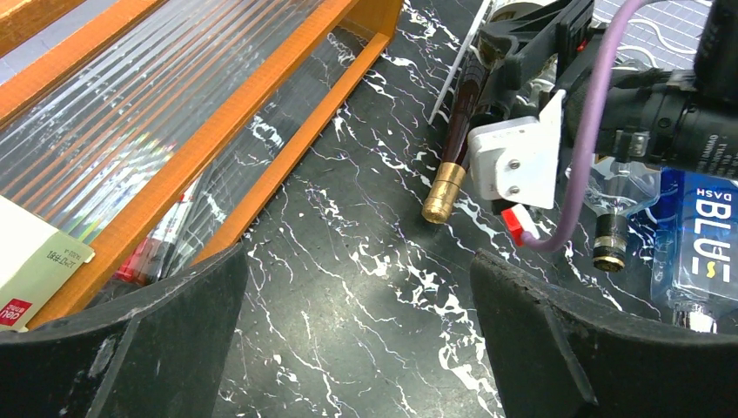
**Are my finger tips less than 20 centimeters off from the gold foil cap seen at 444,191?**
No.

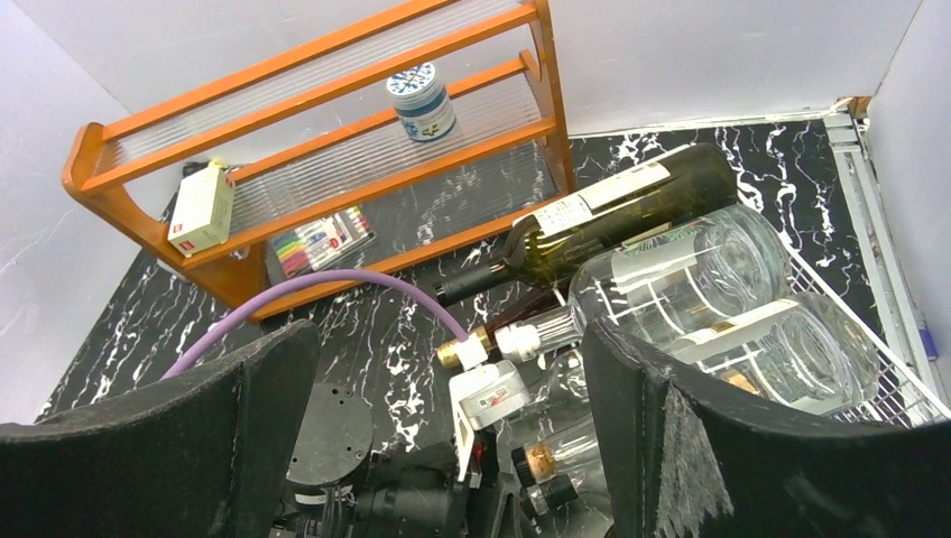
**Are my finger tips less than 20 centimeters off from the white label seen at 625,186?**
No.

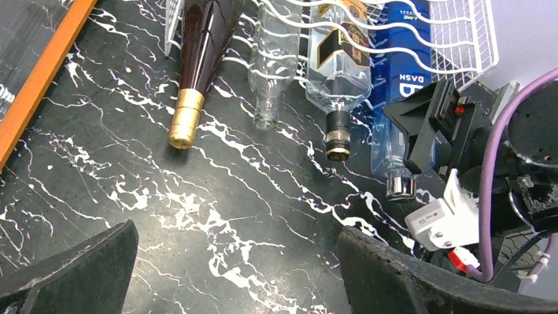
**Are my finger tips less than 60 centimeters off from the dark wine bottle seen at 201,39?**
Yes.

